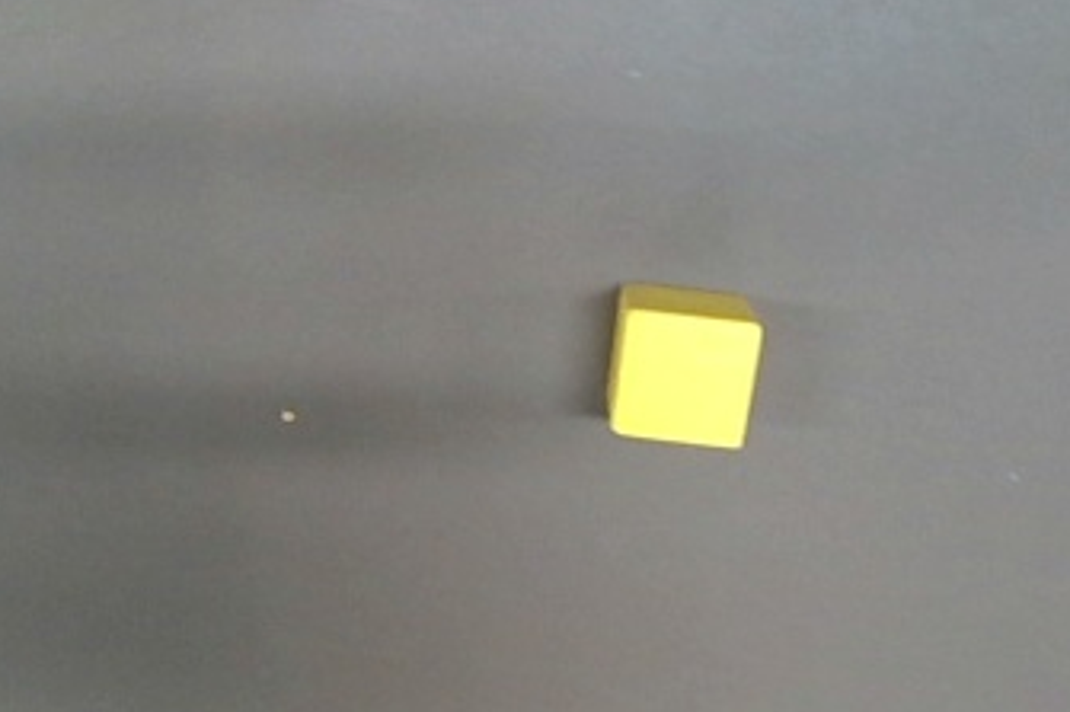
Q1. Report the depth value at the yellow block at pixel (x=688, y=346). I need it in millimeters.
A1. 448

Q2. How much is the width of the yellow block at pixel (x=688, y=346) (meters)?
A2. 0.051

